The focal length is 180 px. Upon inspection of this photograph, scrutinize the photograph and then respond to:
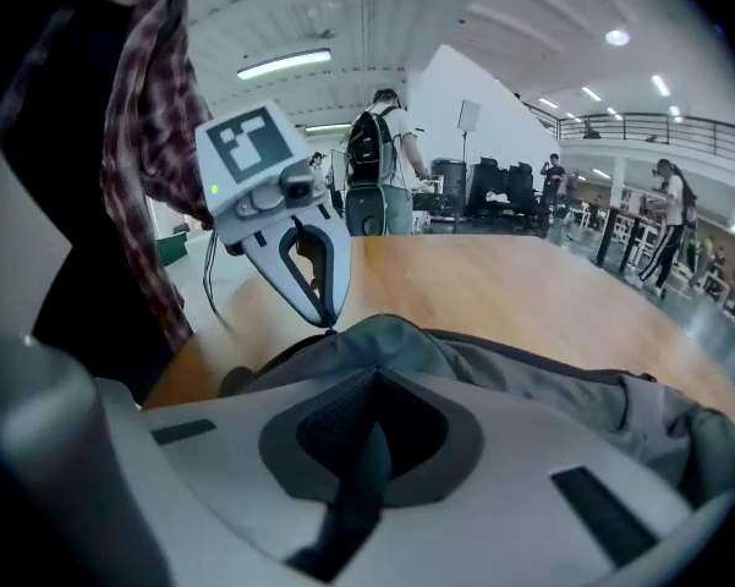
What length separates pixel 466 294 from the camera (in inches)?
11.69

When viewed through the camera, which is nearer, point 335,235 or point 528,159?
point 335,235

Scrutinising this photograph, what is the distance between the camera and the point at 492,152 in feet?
8.25

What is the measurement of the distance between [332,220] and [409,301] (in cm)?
18.2

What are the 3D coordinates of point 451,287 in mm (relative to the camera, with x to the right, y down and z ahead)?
(154, -9, 317)

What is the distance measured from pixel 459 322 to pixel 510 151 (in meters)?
4.57

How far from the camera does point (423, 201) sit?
139.2 centimetres

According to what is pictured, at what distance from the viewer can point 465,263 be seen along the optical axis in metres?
0.40

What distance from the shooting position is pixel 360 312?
0.914 ft

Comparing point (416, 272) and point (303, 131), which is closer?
point (416, 272)

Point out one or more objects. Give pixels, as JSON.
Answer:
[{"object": "railed mezzanine", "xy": [648, 125]}]

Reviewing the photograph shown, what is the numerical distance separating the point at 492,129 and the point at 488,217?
1.86 meters

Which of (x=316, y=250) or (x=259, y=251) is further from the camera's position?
(x=316, y=250)

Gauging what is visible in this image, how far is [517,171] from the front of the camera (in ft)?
7.11

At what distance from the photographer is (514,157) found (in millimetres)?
2514

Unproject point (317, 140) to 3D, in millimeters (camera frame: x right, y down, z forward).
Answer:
(-1478, -4274, 4133)

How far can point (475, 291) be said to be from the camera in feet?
0.99

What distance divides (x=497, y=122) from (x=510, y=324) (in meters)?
4.53
